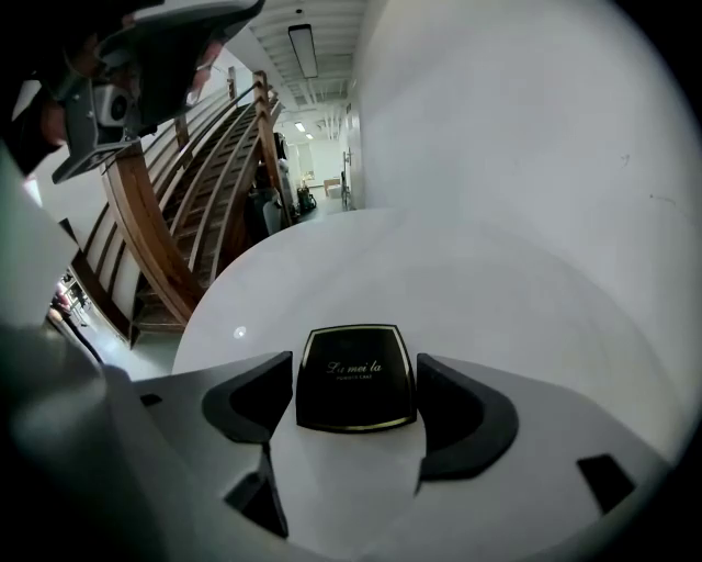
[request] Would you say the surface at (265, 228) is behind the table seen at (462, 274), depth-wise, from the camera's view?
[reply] yes
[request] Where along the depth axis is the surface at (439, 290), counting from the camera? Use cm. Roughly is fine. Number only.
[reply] 17
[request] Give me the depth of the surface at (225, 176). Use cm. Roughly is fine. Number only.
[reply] 133
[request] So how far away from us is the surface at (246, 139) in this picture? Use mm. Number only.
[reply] 1666
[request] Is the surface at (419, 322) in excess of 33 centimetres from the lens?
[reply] no
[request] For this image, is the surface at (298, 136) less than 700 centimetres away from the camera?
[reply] yes
